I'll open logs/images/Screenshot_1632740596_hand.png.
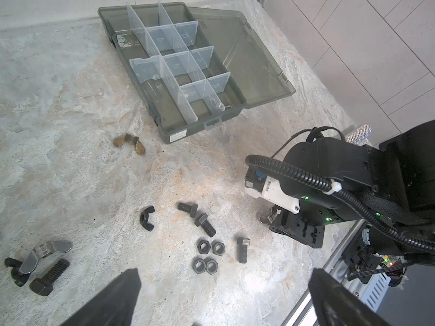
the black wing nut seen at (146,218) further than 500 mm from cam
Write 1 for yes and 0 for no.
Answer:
0
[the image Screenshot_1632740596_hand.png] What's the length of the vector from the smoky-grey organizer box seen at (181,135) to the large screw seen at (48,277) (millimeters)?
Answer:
276 mm
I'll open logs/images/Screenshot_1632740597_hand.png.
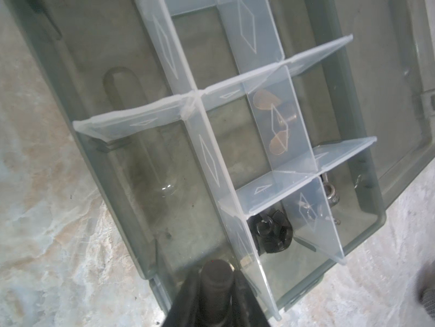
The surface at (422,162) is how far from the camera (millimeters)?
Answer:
259 mm
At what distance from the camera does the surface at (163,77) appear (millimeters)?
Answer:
149 mm
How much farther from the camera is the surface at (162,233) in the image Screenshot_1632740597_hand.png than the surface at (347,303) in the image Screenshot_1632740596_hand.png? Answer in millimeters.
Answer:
85 mm
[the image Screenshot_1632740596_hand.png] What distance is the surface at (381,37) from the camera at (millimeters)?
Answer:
502 mm
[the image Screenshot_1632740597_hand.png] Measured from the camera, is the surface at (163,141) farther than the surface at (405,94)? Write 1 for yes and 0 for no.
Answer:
0
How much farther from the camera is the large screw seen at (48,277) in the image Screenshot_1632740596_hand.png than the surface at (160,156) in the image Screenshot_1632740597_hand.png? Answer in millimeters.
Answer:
101 mm
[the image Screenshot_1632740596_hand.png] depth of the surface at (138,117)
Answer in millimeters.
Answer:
384 mm
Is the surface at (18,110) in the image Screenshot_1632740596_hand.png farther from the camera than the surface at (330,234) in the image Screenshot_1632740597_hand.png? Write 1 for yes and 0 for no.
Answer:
1
